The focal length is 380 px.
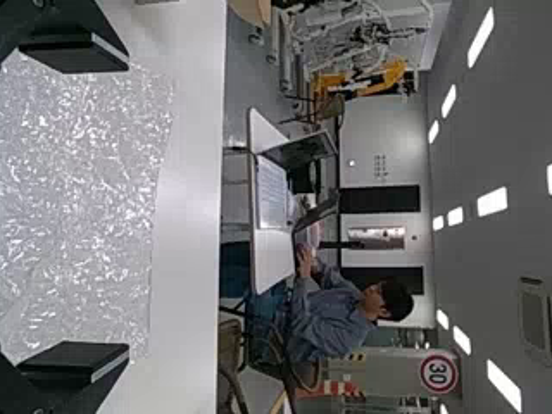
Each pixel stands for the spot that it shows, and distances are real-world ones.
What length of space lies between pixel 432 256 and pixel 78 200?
8182 mm

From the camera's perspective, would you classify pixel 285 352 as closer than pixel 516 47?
Yes

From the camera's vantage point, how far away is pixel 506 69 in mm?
4123

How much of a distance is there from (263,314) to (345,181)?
6.328 m

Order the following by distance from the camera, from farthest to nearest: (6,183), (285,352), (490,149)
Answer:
(490,149), (285,352), (6,183)

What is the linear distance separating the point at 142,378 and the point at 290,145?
89.0 cm

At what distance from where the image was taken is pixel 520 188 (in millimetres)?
3795

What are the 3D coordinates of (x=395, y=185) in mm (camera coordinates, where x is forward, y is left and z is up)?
(7664, -2516, 451)

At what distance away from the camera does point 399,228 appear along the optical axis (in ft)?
25.369

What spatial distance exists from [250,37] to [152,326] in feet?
11.011

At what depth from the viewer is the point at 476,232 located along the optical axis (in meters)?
5.201

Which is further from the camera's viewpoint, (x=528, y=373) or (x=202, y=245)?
(x=528, y=373)

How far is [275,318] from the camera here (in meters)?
1.859

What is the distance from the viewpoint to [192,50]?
1.883ft

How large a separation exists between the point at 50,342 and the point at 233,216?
2.386 meters

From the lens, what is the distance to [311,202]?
2029 mm

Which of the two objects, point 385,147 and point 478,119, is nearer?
point 478,119

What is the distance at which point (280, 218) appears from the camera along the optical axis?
142.9 cm

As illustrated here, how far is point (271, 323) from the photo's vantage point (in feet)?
5.910

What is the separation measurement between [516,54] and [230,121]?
3.300 meters

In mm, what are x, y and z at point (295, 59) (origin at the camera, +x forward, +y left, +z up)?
(5236, -285, 2072)

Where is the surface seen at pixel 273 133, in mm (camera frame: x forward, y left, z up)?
(1394, 7, 272)

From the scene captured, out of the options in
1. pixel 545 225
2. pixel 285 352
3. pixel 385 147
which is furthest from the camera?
pixel 385 147
